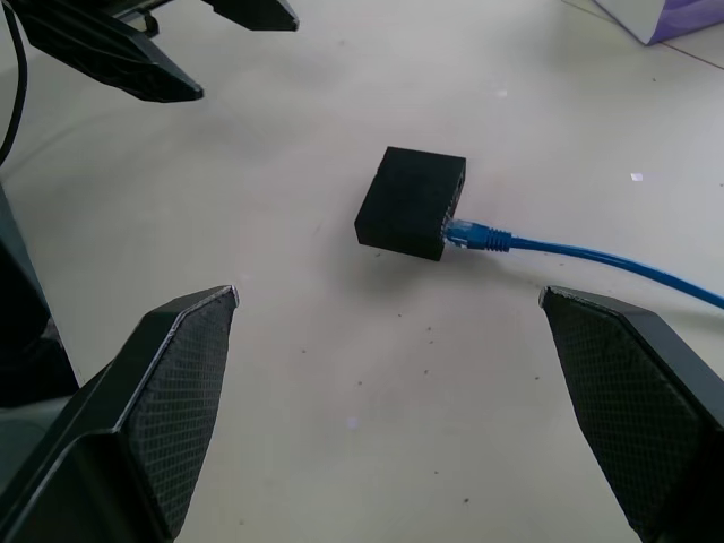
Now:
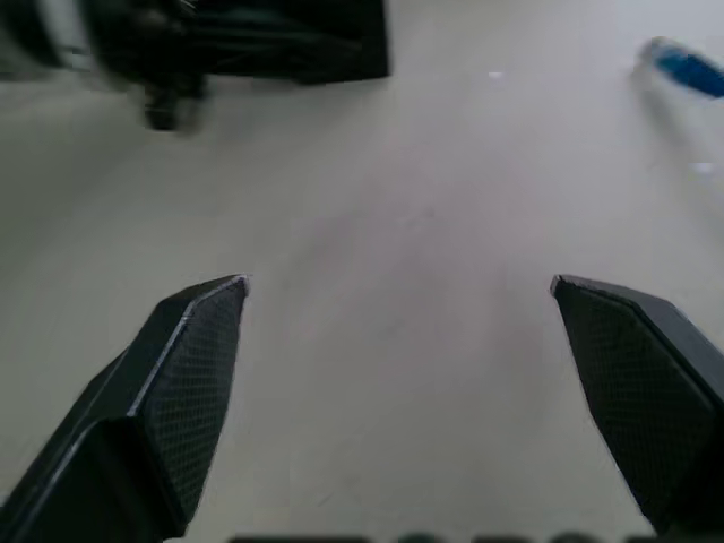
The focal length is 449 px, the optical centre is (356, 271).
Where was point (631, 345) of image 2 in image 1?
on the gripper
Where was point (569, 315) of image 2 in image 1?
on the gripper
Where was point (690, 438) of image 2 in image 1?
on the gripper
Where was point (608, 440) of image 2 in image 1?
on the gripper
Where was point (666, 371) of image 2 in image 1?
on the gripper
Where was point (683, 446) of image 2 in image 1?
on the gripper
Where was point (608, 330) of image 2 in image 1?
on the gripper
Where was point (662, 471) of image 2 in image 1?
on the gripper
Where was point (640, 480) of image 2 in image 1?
on the gripper
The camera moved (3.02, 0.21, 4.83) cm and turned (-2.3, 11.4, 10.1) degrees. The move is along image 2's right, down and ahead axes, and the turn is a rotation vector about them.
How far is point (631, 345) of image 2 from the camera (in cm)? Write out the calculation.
In image 1: it moves with the camera, so can't triangulate
Depth by eye ≈ 7.3 cm
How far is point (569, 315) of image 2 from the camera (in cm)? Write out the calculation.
In image 1: it moves with the camera, so can't triangulate
Depth by eye ≈ 9.6 cm
